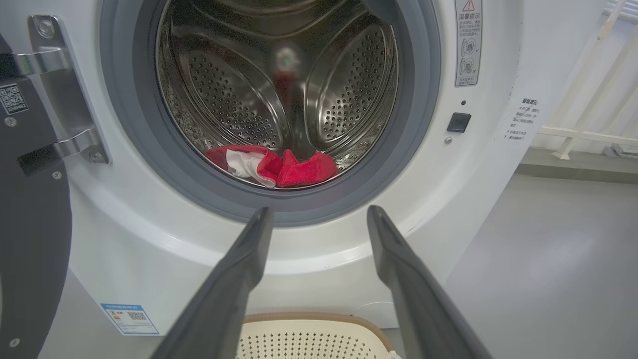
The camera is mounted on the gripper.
> does the surface at 198,168 sit closer to the lens than the surface at 576,138 does
Yes or no?
Yes
> quick q: the surface at 163,299 under 0.86 m from the cam? Yes or no?
Yes
> Compute the norm of the vector from the surface at 142,131 to the surface at 560,18.
Roughly 0.420 m
> Distance from the surface at 198,168 to the surface at 163,299?
Roughly 0.238 m
> How far does the surface at 487,301 lie from the point of view of this shot?
Roughly 0.589 m
